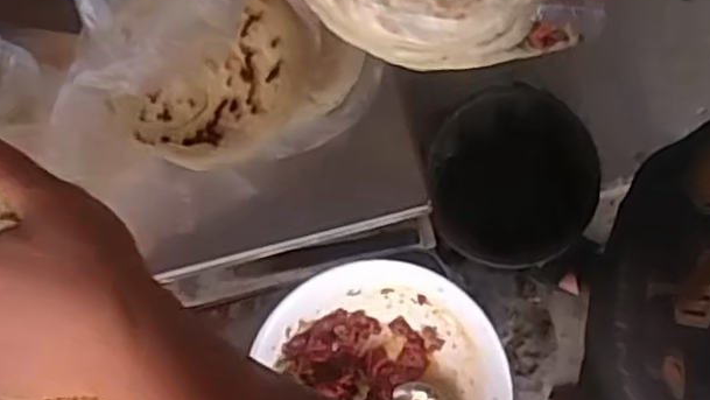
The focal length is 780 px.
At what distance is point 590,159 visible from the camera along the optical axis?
1.057m

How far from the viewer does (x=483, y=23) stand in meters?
0.323

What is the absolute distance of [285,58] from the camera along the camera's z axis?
0.460m

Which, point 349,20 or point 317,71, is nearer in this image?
point 349,20

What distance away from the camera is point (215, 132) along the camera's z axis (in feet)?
1.536

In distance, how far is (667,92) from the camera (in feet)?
4.355

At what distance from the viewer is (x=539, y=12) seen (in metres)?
0.325

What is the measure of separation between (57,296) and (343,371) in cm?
38.1

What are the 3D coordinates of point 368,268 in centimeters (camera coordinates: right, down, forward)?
(1.4, 5.9, 69.3)

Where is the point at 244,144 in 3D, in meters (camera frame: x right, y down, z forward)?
(-0.062, -0.033, 0.465)

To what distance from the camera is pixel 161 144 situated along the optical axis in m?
0.477

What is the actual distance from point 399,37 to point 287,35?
14.3 cm

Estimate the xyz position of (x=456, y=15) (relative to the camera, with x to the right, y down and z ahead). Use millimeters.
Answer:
(43, -78, 321)

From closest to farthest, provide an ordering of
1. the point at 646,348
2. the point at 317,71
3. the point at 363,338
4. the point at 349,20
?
the point at 349,20, the point at 646,348, the point at 317,71, the point at 363,338

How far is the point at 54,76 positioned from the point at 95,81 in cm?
6.7

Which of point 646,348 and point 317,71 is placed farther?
point 317,71

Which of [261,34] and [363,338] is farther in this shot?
[363,338]

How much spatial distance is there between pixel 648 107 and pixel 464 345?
813mm

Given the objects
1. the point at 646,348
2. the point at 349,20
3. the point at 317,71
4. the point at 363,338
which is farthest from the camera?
the point at 363,338

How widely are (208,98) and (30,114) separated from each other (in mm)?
107

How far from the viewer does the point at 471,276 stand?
1120mm

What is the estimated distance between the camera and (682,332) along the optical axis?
36.6 centimetres

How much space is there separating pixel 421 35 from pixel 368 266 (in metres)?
0.384
